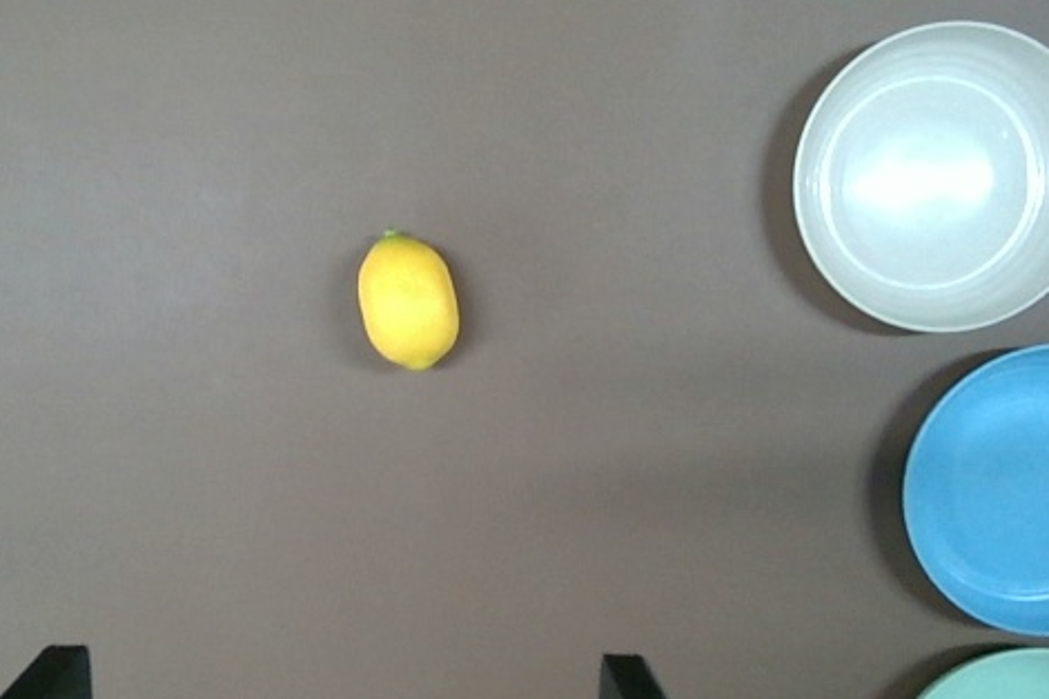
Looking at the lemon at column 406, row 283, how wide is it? About 6.1 centimeters
